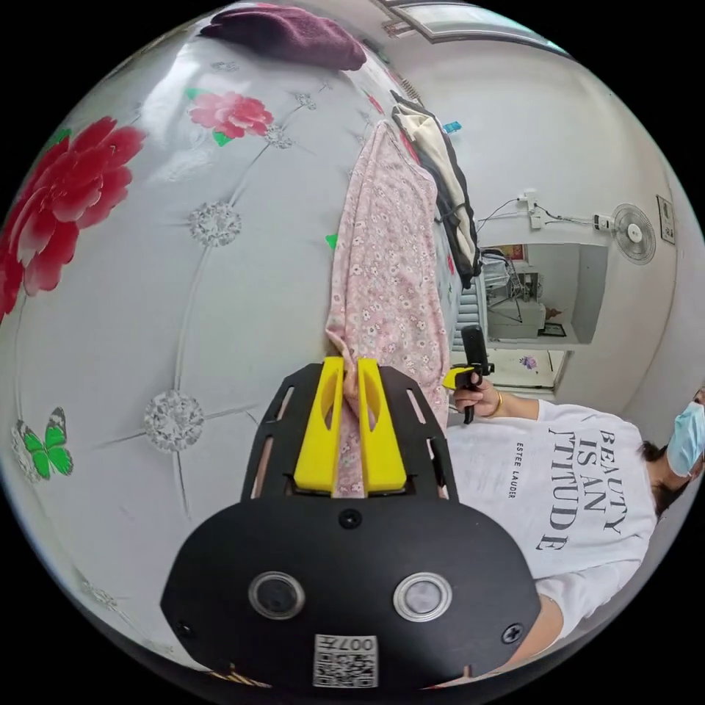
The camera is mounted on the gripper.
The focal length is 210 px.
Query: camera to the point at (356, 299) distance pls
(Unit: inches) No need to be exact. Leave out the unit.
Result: 8
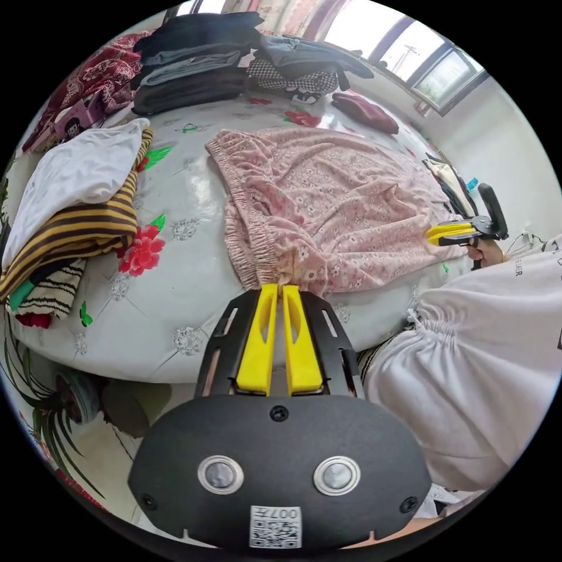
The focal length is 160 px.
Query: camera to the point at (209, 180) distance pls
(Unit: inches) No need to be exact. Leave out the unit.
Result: 10
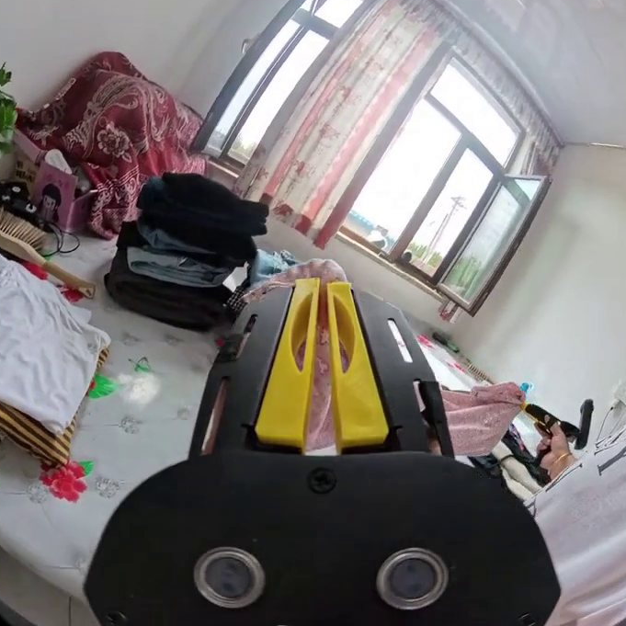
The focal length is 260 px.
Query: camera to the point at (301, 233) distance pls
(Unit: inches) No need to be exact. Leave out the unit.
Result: 89
